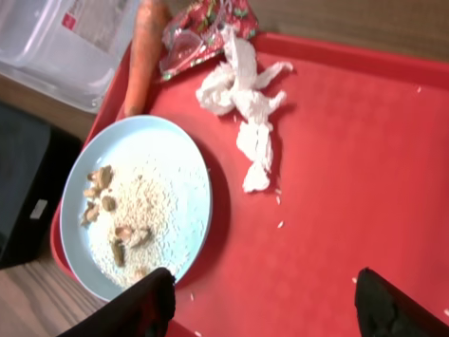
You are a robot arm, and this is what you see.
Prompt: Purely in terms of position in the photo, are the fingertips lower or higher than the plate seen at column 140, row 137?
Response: In the photo, the fingertips appear lower than the plate seen at column 140, row 137.

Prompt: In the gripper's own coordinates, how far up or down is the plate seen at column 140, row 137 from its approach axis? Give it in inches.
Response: Move 1.3 in down.

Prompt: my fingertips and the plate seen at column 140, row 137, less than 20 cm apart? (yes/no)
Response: no

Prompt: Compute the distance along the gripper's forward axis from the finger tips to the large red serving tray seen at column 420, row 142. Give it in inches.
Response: 6.3 in or so.

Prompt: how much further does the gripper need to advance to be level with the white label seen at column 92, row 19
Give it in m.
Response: Roughly 0.272 m.

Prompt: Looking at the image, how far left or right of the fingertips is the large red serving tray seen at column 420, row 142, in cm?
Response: About 12.3 cm to the right, I think.

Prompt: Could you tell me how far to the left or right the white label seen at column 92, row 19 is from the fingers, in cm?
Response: 17.6 cm to the left, approximately.

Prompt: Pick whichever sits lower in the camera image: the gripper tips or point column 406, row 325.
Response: In the camera image, point column 406, row 325 appears lower than the gripper tips.

